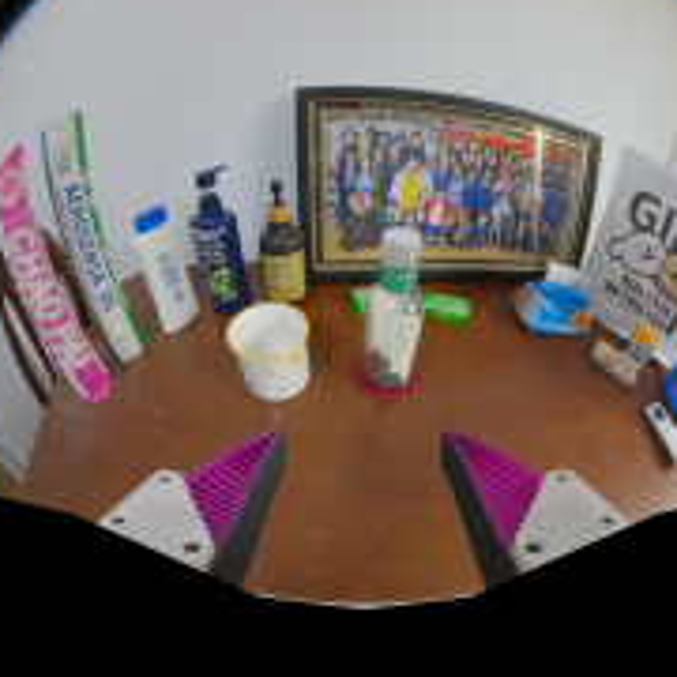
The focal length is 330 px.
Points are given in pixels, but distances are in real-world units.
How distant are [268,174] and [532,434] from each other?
59.3cm

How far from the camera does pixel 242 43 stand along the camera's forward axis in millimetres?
356

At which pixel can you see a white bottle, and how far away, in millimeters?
(167, 265), 436 millimeters

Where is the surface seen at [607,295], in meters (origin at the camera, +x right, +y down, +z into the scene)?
(0.511, -0.071, 0.466)

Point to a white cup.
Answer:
(272,347)

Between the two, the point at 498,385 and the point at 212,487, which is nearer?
the point at 212,487

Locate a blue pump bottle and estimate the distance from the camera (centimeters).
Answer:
[216,238], 43.6 centimeters

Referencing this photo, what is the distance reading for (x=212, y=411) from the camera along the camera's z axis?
0.396 meters

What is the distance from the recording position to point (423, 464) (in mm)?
342

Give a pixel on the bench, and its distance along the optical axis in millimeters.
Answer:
(359, 449), 361 millimeters

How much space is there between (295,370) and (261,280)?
0.939ft

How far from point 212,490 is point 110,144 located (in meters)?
0.695

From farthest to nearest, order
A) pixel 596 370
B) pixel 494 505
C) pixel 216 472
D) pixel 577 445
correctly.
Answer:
pixel 596 370 → pixel 577 445 → pixel 216 472 → pixel 494 505

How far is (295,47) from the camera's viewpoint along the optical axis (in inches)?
14.66

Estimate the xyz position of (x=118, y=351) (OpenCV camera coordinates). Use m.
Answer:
(-0.350, 0.029, 0.433)

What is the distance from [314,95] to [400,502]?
0.550 m

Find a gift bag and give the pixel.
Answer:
[660, 250]

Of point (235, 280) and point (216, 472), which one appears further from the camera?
point (235, 280)

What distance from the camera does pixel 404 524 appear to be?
29.2 cm

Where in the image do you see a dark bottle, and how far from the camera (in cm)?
(283,250), 46.9 cm

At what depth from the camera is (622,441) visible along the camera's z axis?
31.5 centimetres

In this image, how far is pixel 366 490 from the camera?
0.323m

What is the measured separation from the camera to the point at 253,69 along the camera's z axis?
15.59 inches
